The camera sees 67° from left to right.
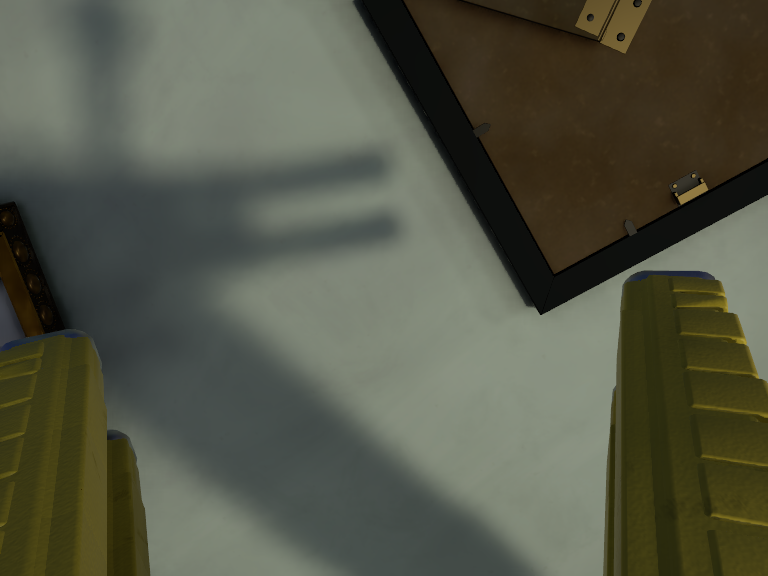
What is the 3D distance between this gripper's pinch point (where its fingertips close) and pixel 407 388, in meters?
0.210

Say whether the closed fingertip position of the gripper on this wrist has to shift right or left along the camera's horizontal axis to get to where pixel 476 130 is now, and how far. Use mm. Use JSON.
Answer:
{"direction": "right", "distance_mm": 52}

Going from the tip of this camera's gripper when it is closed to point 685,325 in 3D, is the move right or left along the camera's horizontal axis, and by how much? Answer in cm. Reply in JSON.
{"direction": "right", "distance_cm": 6.2}

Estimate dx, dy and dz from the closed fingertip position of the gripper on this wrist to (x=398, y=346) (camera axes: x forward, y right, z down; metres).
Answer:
(0.198, 0.013, 0.013)

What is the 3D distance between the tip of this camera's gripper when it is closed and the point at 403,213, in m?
0.187

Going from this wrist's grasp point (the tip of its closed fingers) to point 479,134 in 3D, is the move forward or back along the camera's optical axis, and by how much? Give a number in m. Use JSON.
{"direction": "forward", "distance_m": 0.147}

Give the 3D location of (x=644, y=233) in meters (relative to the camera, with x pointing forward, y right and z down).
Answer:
(0.302, 0.136, -0.029)

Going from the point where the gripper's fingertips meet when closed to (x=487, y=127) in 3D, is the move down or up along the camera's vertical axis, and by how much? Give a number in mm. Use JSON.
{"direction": "up", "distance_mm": 103}

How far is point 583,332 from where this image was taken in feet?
1.100

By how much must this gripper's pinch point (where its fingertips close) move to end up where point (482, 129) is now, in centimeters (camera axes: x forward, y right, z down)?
(14.6, 5.5, -10.2)

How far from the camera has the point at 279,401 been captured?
14.08 inches

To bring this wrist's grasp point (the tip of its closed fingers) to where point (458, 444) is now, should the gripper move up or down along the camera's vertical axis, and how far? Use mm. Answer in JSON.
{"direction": "down", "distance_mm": 76}

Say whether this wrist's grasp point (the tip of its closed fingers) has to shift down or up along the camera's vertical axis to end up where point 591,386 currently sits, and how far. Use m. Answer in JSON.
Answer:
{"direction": "down", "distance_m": 0.037}

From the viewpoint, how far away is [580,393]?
0.346 m

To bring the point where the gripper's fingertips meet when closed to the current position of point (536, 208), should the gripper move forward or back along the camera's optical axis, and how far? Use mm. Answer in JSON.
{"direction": "forward", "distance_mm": 158}

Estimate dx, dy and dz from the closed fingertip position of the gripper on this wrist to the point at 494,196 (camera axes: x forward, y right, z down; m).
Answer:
(0.156, 0.062, -0.069)

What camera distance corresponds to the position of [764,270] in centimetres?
32.0
